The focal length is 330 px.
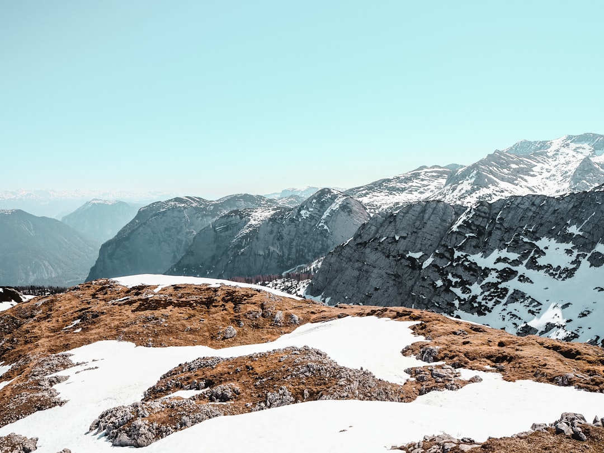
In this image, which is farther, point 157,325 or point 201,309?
point 201,309

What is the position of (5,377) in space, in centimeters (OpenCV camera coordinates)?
(-4449, 2260, 4950)

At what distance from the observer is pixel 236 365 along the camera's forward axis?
4075 cm

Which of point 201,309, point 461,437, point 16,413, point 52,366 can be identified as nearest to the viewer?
point 461,437

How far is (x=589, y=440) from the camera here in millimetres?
18969

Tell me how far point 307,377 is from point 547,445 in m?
21.8

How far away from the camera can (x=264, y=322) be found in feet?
226

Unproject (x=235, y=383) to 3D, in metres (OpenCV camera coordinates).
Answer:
(-7.18, 16.99, 35.75)

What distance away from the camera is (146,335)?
5941 cm

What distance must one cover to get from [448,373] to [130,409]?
33633 millimetres

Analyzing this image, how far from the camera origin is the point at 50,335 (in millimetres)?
66250

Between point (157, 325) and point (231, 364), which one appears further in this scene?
point (157, 325)

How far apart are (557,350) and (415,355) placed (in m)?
17.9

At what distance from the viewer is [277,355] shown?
41906 millimetres

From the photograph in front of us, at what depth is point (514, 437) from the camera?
20.4 meters

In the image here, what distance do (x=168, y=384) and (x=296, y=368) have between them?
48.1ft

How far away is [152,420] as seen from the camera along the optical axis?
2867 centimetres

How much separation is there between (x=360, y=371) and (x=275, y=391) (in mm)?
9984

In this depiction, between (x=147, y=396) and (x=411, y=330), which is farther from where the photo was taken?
(x=411, y=330)

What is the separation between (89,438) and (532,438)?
112 ft

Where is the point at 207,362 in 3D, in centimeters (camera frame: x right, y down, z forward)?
(-1222, 1756, 4256)

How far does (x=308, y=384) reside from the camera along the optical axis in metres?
34.6

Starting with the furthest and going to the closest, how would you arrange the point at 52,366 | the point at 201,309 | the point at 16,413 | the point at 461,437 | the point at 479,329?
the point at 201,309, the point at 479,329, the point at 52,366, the point at 16,413, the point at 461,437
